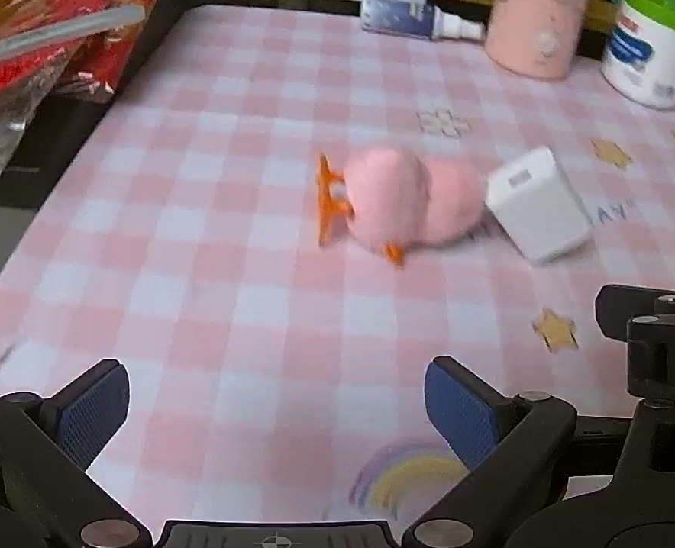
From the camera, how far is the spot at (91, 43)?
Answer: Close to 36 cm.
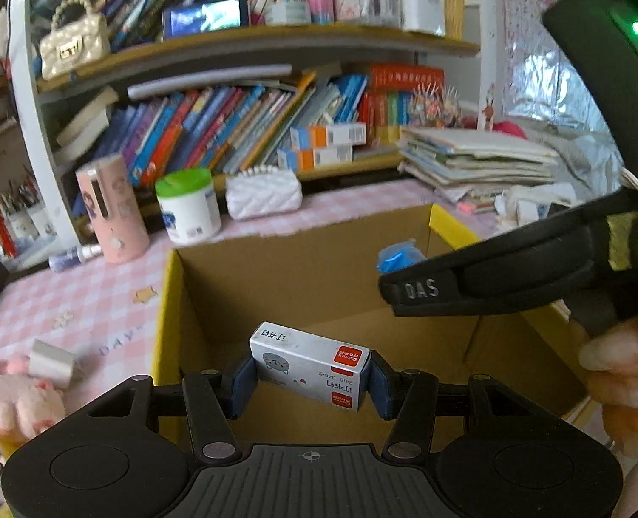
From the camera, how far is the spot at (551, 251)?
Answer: Close to 7 cm.
